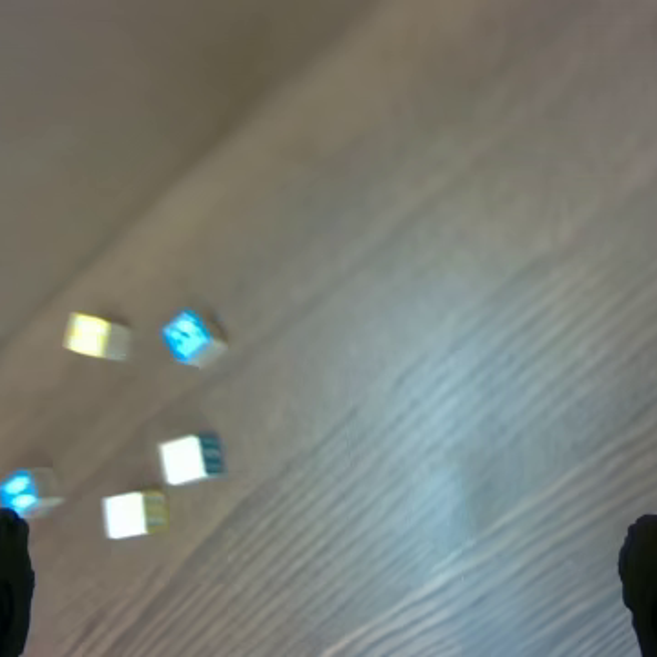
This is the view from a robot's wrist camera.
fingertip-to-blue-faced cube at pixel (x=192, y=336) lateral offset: 12 centimeters left
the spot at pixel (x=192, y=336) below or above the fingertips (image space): above
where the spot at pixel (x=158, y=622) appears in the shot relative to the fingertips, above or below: below
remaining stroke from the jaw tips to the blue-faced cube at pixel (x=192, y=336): 34 centimeters
